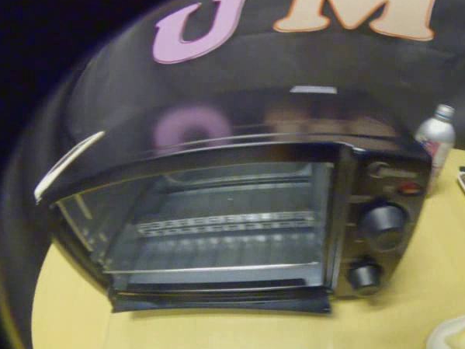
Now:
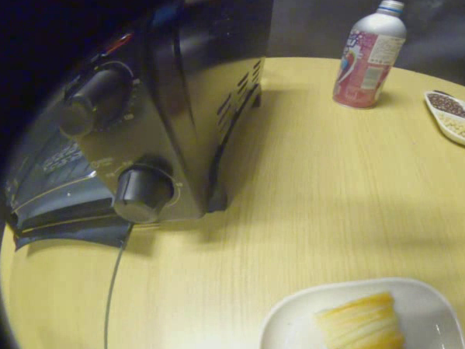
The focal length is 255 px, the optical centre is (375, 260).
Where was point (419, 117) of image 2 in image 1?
[459, 199]
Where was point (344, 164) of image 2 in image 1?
[433, 246]
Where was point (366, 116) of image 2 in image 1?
[429, 205]
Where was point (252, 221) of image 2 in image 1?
[397, 289]
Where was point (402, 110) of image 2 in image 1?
[447, 194]
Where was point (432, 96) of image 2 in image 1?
[464, 177]
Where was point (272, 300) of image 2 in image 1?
[424, 333]
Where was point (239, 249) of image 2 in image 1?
[396, 306]
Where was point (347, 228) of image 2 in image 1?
[449, 287]
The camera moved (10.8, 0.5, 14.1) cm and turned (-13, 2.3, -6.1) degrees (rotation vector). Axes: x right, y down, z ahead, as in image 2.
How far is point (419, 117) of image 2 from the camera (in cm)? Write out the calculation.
Match in image 1: (459, 199)
Lens distortion: too large to triangulate
Depth by eye ≈ 30.3 cm
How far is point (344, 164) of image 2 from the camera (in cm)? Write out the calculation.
Match in image 1: (433, 246)
Lens distortion: too large to triangulate
Depth by eye ≈ 22.4 cm
